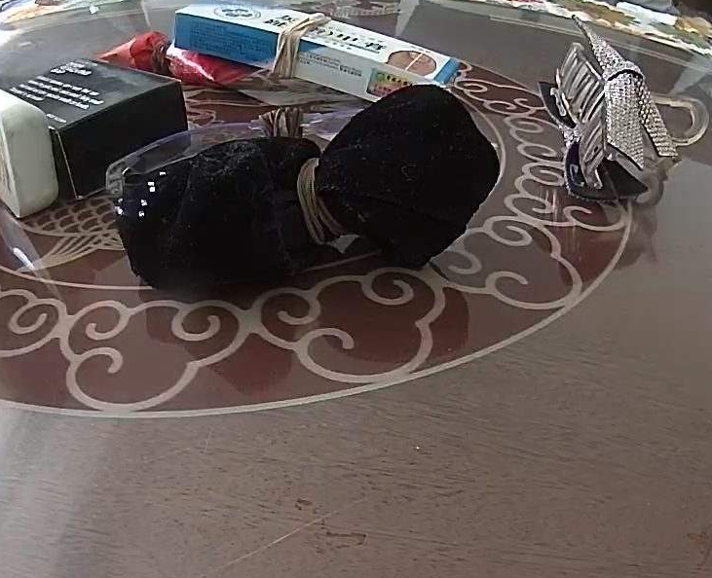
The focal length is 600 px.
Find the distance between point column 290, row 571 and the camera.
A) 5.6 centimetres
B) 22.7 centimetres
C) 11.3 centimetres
C
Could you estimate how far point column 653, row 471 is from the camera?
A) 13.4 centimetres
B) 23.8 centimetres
A
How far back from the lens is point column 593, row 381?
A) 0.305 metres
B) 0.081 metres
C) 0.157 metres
C
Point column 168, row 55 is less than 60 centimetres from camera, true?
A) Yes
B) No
A
